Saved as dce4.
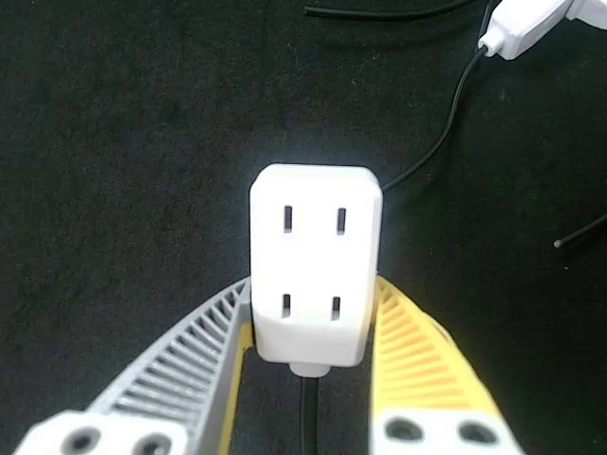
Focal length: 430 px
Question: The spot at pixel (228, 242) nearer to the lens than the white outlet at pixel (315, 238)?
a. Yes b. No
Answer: b

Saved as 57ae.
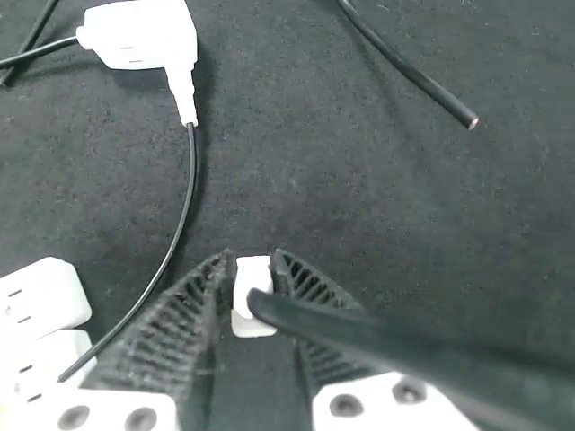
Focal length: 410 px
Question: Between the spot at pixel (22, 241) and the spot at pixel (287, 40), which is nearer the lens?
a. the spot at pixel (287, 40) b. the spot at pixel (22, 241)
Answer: b

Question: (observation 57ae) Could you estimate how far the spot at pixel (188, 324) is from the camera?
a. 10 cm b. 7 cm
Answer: a

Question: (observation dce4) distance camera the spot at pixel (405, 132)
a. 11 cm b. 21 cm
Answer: b

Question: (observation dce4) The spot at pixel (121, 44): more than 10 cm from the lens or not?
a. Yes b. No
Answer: a

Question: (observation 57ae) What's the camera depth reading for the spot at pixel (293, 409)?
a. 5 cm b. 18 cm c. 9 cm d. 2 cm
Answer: b

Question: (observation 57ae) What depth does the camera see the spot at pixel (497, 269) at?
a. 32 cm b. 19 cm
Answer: b

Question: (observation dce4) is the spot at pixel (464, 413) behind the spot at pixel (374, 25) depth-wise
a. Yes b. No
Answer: b

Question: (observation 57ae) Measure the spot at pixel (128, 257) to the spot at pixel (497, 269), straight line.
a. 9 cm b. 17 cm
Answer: b

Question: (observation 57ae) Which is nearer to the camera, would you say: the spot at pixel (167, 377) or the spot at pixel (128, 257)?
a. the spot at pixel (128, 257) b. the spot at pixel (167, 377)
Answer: b

